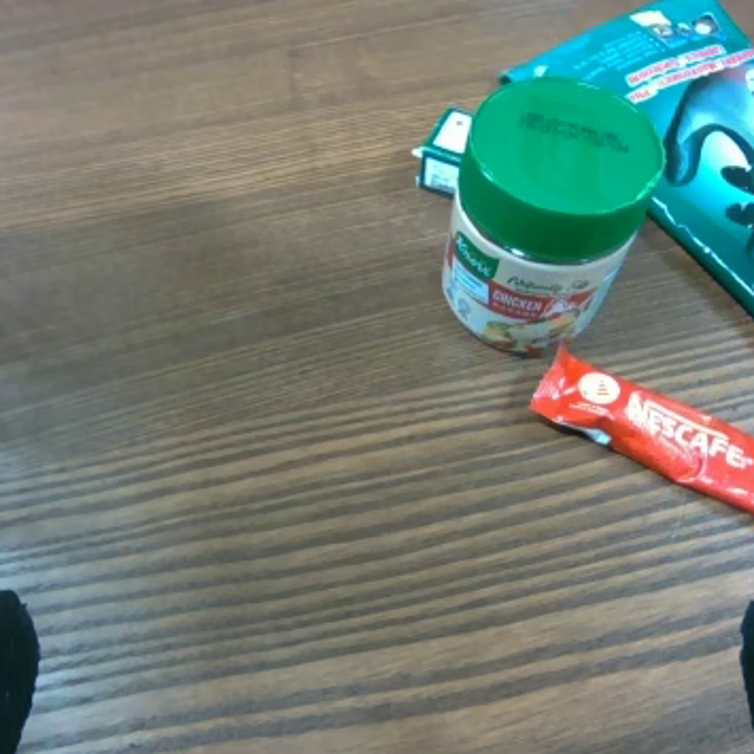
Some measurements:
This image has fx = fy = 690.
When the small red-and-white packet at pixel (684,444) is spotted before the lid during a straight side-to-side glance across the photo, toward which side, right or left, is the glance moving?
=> Left
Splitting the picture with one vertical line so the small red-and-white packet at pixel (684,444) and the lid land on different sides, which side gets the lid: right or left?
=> Left
